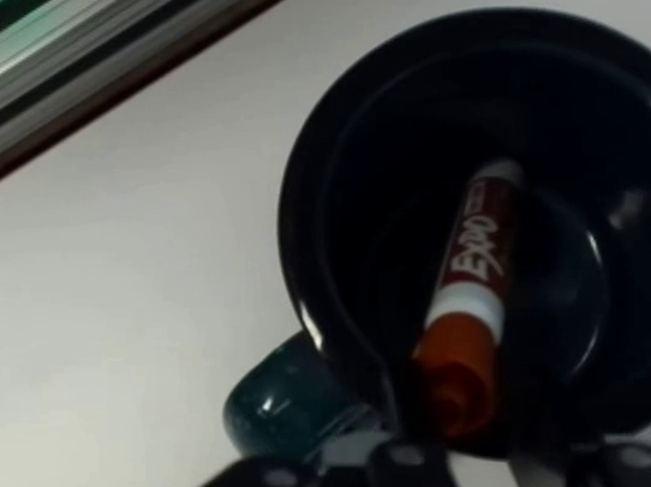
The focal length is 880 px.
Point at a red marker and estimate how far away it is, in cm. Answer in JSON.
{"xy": [457, 349], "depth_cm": 17.6}
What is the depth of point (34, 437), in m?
0.291
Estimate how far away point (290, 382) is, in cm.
20.7
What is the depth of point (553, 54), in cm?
20.1
